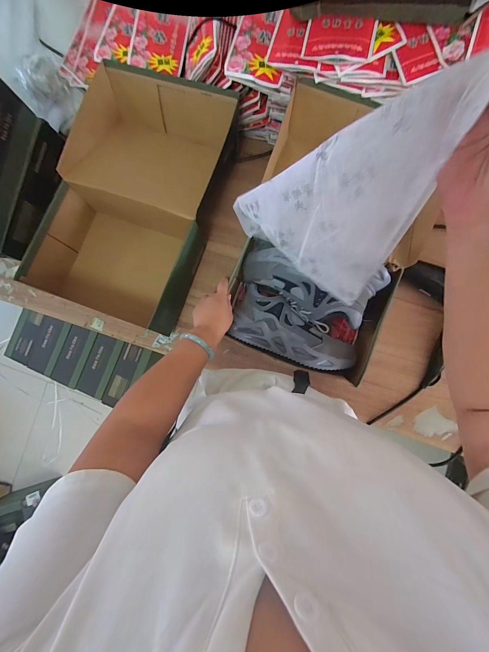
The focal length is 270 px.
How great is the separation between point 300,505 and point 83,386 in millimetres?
1301

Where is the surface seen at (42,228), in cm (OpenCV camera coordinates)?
(-45.5, -21.9, 61.8)

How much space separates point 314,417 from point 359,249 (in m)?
0.187

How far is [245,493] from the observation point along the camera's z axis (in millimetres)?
195

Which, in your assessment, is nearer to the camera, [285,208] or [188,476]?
[188,476]

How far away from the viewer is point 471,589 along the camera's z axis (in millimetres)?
147

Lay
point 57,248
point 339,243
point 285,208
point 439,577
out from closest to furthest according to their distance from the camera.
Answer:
point 439,577 → point 339,243 → point 285,208 → point 57,248

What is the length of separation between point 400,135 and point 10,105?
2.508ft

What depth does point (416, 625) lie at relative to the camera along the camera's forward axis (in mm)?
136

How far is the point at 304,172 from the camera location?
32.7 centimetres

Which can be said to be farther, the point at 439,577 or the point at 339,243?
the point at 339,243

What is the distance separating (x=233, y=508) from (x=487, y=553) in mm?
154

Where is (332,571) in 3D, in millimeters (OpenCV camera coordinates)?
(50, 138, 155)

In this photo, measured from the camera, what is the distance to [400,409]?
0.621 meters

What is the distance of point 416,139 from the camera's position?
0.707 feet

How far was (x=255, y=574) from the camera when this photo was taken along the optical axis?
0.156 metres

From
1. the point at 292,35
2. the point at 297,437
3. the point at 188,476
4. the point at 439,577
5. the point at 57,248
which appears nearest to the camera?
the point at 439,577

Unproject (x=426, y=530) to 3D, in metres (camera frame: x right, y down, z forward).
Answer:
(0.113, 0.127, 0.170)

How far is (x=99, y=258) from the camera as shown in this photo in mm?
710

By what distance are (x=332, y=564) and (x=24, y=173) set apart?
0.867 meters

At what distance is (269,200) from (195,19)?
0.555m

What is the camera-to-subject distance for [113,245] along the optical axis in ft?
2.337
